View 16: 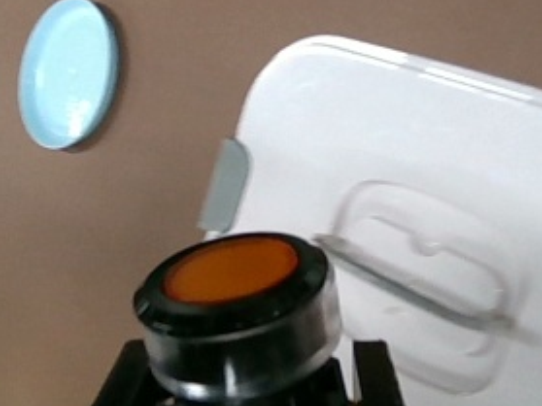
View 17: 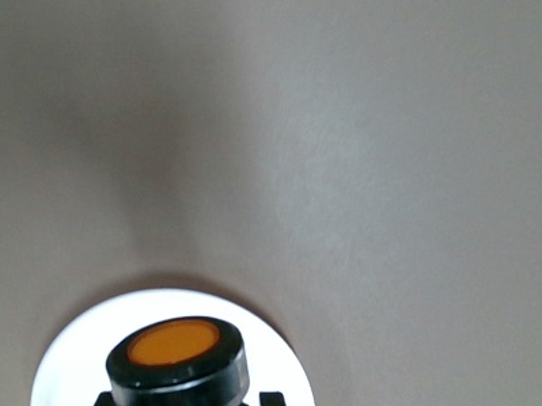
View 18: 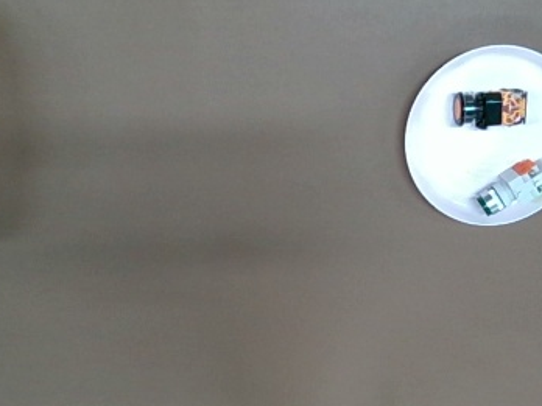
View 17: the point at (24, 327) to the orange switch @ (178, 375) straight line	25.6 cm
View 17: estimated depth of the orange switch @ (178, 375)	11.6 cm
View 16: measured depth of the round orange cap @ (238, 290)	12.8 cm
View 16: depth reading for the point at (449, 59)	57.7 cm
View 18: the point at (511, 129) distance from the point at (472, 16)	12.1 cm
